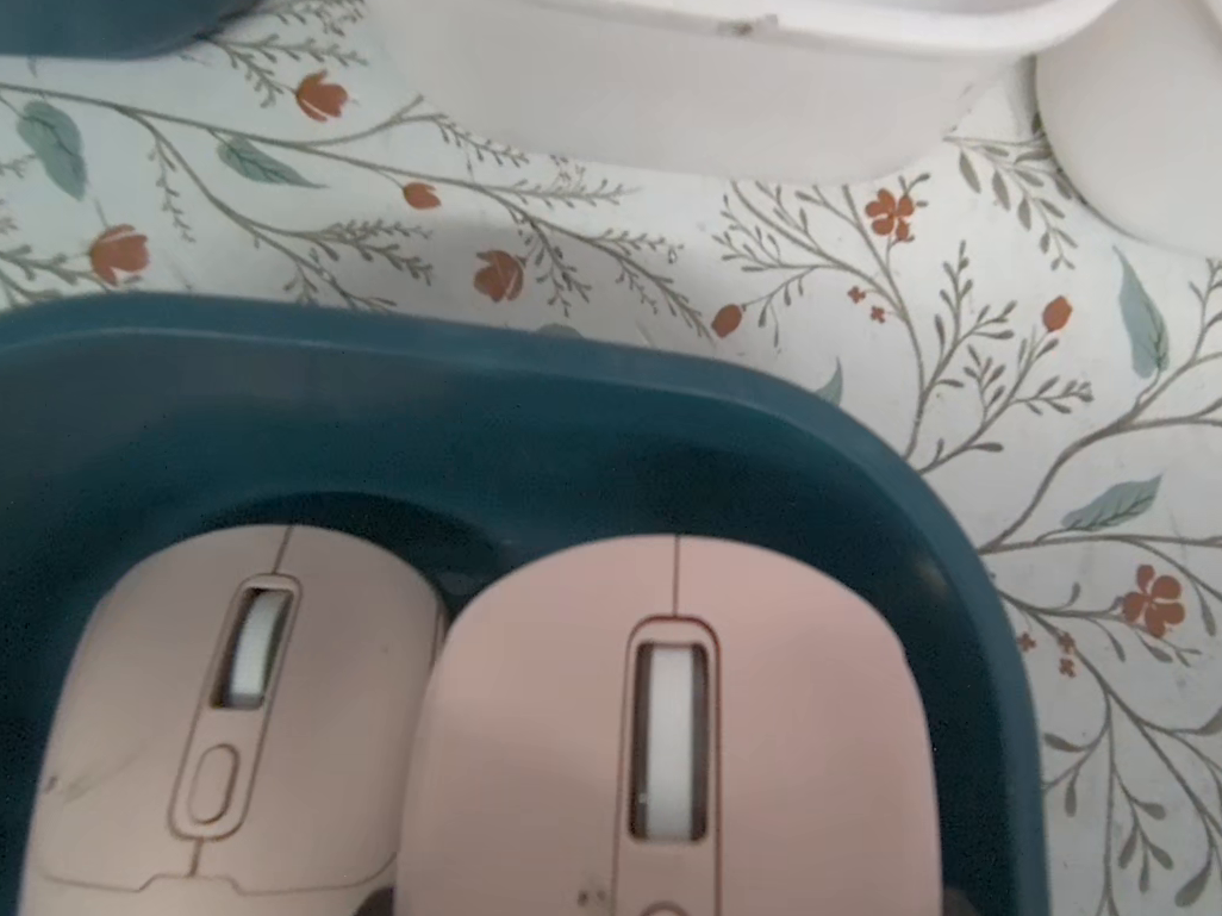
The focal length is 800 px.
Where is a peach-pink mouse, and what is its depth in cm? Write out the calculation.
Position in the image: (667, 901)
Edge pixels: (396, 874), (940, 874)
Span in pixels = 940 - 396 = 544 px
Actual span ≈ 5.6 cm
Distance from the camera = focal length · actual span / span in pixels = 800 · 5.6 / 544 = 8.2 cm
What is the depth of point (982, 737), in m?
0.112
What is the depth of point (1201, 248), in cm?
20.5
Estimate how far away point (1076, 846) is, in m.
0.176
